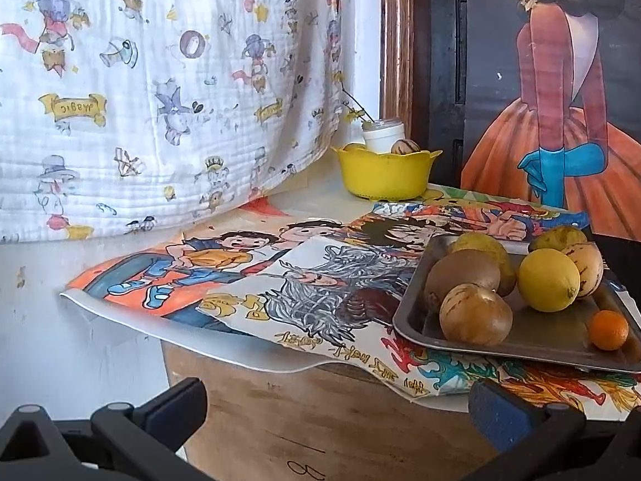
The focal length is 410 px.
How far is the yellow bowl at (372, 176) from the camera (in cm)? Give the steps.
Actual size ≈ 16.6 cm
Opposite edges: (342, 174), (428, 175)
Apparent size = √((428 - 342)² + (175 - 174)²) = 86 px
Distance = focal length × actual size / apparent size = 410 × 16.6 / 86 = 79.1 cm
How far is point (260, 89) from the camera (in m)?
0.51
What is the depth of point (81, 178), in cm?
31.4
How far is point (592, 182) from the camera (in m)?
0.95
